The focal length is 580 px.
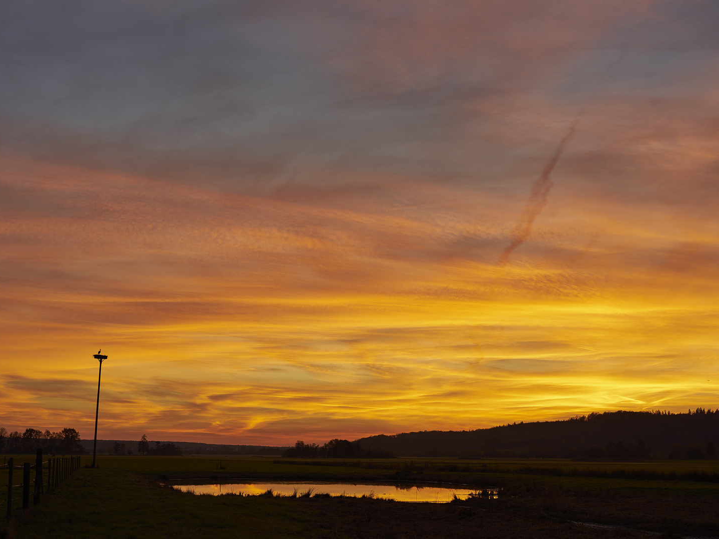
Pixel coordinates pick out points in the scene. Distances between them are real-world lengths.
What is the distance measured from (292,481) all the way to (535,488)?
1207 inches

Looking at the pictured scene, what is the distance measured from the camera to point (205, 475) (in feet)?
251

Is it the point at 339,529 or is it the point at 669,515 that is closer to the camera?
the point at 339,529

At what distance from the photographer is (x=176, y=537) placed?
2051 centimetres

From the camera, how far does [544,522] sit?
32390 mm

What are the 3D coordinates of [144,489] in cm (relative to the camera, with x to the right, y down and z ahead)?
(-1553, 1590, 4170)

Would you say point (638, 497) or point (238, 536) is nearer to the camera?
point (238, 536)

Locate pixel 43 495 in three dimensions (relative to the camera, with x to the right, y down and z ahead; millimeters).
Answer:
(-16182, 11590, 29503)

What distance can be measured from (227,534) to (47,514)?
7.87m

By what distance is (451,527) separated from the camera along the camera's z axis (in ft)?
98.9

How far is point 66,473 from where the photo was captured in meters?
46.5

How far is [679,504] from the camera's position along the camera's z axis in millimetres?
40812

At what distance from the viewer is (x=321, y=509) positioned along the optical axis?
1422 inches

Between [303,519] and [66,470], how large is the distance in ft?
90.0

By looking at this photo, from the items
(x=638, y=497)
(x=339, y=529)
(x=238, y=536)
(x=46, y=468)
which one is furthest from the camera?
(x=638, y=497)

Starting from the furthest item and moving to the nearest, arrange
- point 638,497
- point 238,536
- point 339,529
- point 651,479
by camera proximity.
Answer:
point 651,479, point 638,497, point 339,529, point 238,536

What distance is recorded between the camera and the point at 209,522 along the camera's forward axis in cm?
2458

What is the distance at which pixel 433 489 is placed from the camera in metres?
62.4

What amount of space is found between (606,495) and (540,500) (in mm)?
8633

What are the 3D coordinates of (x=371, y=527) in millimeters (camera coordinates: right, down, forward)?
(578, 12922, 29100)

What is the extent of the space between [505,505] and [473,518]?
786 centimetres

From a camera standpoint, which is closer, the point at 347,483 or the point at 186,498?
the point at 186,498

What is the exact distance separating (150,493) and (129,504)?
896cm
